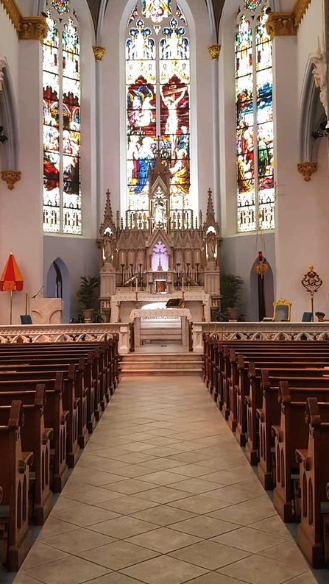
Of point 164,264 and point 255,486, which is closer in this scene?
point 255,486

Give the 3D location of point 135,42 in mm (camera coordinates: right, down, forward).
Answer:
(-1136, -9914, 28408)

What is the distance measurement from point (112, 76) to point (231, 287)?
31.2ft

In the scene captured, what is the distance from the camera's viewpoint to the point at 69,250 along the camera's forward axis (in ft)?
85.3

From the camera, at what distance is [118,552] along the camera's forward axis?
196 inches

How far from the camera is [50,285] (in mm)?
25939

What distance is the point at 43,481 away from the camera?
5937mm

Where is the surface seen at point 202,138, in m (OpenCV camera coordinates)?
(1.44, -5.90, 27.83)

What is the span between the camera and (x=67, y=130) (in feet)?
87.2

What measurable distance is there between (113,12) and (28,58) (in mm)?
6657

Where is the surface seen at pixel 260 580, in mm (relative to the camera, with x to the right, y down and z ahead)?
(573, 1715, 4507)

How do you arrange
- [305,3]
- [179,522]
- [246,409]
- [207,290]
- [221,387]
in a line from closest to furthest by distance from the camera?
[179,522], [246,409], [221,387], [305,3], [207,290]

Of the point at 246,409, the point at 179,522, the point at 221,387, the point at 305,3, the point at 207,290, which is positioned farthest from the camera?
the point at 207,290

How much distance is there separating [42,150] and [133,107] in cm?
644

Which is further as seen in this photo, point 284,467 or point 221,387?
point 221,387

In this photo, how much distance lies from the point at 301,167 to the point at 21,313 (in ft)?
31.3

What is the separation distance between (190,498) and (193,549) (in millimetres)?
1171

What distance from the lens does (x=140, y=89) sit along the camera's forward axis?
28.3 metres

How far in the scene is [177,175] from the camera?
28216 mm

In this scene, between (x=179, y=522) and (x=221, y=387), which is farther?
(x=221, y=387)

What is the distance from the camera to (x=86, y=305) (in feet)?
84.6

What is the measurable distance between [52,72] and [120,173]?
454 centimetres

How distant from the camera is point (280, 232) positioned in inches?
873
